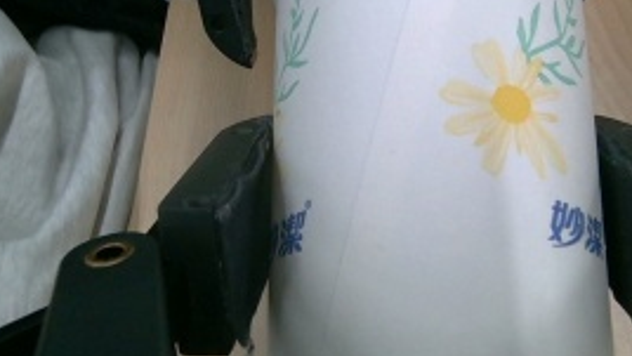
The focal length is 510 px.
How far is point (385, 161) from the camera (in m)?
0.074
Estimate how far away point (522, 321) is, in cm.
6.8
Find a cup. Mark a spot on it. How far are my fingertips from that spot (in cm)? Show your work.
Where the fingertips would meet: at (426, 154), depth ≈ 11.2 cm
Cup: at (439, 288), depth ≈ 6.8 cm
Ahead = object depth − fingertip depth = 6.8 − 11.2 = -4.4 cm
Right of the fingertips ≈ -0.2 cm
Down from the fingertips ≈ 1.5 cm
Total distance = √(ahead² + right² + down²) = √((-4.4)² + (-0.2)² + 1.5²) = 4.7 cm
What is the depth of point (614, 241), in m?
0.084
